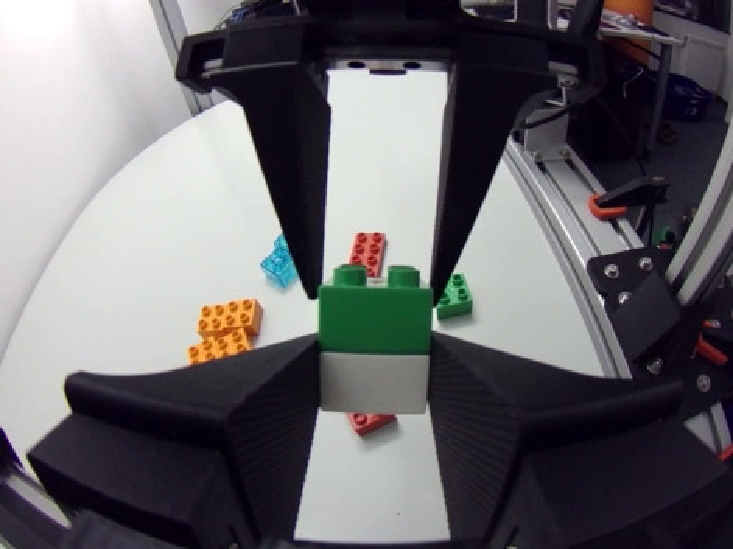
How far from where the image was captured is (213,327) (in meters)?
0.316

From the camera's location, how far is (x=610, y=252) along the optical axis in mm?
259

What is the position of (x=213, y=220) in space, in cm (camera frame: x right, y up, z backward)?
(-21.9, 7.5, -46.9)

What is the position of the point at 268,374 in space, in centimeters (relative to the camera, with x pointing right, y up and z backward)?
(-1.8, -1.9, -6.3)

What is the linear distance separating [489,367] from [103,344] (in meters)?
0.464

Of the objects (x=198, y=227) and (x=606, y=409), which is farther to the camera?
(x=198, y=227)

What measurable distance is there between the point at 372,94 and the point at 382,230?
418 millimetres

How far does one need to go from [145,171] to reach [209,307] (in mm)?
535

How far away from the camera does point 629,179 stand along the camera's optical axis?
1390 mm

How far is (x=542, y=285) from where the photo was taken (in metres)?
0.301

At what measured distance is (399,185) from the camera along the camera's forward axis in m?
0.436

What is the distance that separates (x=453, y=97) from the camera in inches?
3.53

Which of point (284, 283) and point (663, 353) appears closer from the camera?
point (663, 353)

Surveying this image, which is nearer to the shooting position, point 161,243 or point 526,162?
point 526,162

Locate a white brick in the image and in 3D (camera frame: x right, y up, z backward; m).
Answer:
[374, 380], at (0.002, -0.031, -0.102)

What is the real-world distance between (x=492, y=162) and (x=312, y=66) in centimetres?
6.4

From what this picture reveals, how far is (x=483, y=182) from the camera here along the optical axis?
9.5 cm

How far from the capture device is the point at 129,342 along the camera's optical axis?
347 millimetres
